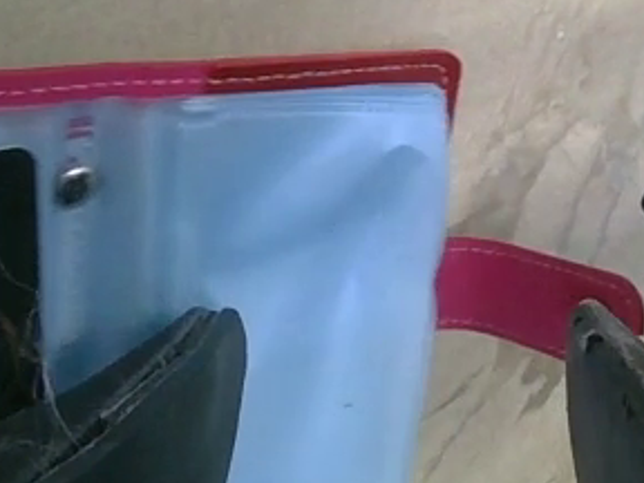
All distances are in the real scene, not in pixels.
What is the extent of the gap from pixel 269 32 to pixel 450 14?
45 millimetres

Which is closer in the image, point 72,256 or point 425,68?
point 72,256

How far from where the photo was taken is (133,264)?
14.7cm

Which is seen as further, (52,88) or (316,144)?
(316,144)

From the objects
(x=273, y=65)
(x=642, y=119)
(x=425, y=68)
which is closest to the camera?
(x=273, y=65)

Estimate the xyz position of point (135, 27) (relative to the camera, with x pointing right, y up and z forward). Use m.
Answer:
(-0.026, 0.031, 0.140)

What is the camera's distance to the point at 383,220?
169 mm

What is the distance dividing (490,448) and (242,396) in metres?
0.109

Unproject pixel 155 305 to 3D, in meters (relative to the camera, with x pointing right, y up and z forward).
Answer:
(-0.025, -0.009, 0.151)

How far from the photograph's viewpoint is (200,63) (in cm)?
14.9

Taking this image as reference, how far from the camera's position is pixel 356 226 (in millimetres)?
167

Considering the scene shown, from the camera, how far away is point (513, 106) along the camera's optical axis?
20.9 cm

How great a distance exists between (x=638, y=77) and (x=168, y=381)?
17.4 cm

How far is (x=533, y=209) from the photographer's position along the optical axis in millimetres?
228

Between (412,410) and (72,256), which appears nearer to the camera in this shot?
(72,256)

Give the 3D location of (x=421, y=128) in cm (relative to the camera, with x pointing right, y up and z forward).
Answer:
(1.8, 2.0, 16.8)

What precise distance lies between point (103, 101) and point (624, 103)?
15.3 centimetres

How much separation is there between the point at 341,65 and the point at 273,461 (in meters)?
0.071

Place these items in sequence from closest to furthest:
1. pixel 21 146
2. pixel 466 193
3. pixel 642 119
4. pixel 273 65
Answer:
pixel 21 146 < pixel 273 65 < pixel 466 193 < pixel 642 119

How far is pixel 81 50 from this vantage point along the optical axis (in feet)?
0.445

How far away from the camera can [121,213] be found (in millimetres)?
143

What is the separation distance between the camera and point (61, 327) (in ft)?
0.464

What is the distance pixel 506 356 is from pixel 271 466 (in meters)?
0.088
